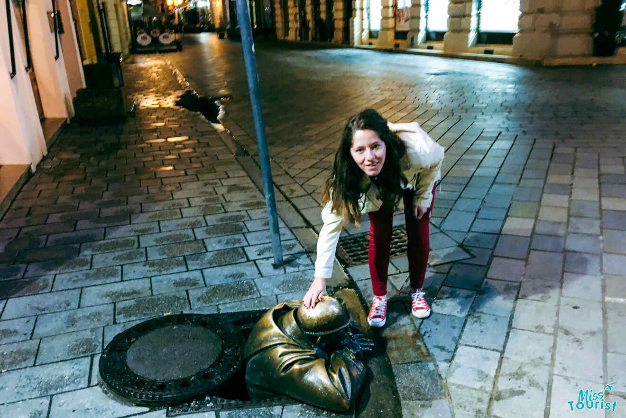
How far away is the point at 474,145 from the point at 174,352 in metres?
5.16

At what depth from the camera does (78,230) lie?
4.36 metres

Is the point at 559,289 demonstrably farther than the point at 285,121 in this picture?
No

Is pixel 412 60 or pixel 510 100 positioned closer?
pixel 510 100

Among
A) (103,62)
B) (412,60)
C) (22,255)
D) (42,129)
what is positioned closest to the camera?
(22,255)

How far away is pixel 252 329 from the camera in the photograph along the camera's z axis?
279 centimetres

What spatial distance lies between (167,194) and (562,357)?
13.5 feet

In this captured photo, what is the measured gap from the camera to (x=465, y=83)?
11.7 metres

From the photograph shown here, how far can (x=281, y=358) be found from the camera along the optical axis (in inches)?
94.0

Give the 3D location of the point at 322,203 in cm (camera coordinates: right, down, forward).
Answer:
(5, -3, 254)

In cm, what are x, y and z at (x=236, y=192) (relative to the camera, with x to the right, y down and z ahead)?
(-85, -18, 523)

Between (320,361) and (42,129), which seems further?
(42,129)

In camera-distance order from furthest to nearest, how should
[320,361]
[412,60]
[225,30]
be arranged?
1. [225,30]
2. [412,60]
3. [320,361]

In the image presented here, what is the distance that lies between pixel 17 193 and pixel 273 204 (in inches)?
140

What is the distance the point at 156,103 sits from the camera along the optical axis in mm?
11094

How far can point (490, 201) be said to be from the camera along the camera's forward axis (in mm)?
4656

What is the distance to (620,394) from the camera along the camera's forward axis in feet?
7.46

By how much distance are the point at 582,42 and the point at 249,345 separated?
15843 mm

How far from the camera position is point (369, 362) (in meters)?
2.62

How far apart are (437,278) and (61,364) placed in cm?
248

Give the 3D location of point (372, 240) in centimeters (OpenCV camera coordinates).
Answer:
(36, 19, 283)

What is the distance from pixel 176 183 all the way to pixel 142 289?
2416 mm

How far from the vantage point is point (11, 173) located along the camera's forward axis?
18.5 feet
